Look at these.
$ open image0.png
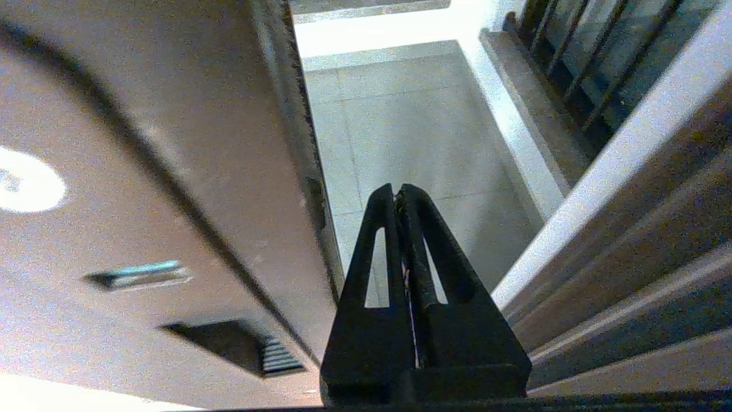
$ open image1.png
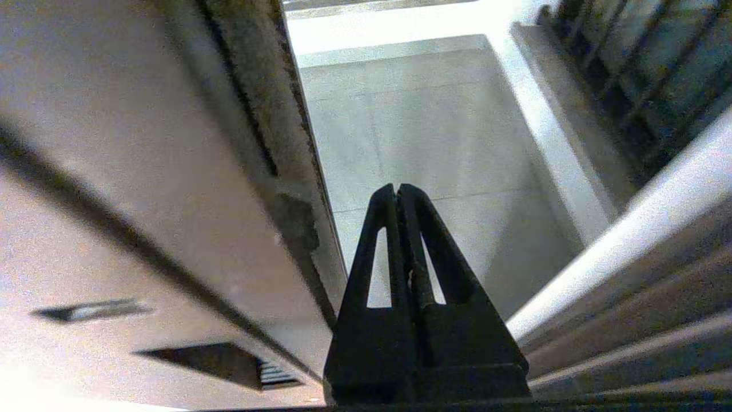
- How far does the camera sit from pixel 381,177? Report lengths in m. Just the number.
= 1.43
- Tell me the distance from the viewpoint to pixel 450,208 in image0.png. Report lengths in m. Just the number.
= 1.38
